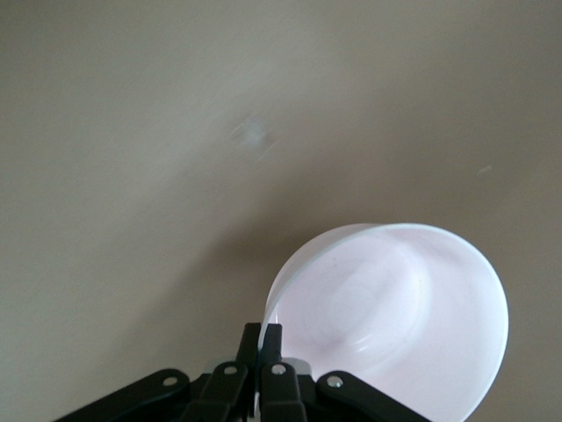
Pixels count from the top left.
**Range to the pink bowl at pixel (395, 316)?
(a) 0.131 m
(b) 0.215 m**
b

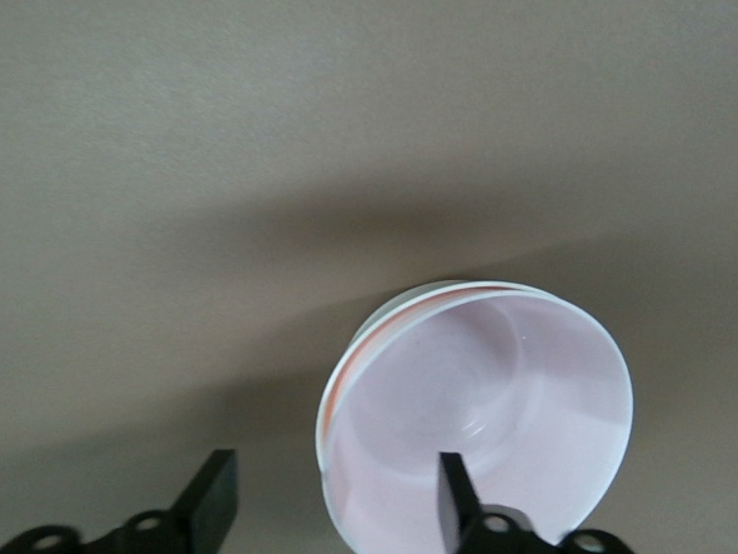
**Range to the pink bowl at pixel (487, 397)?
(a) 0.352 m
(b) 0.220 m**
b

